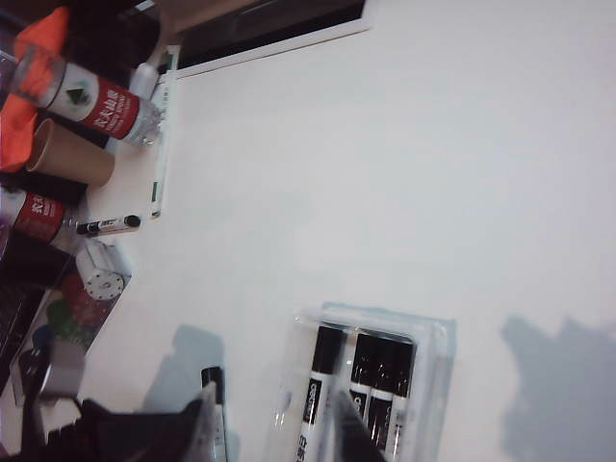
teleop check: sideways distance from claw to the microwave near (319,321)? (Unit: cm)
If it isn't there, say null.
null
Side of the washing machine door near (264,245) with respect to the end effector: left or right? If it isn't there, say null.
null
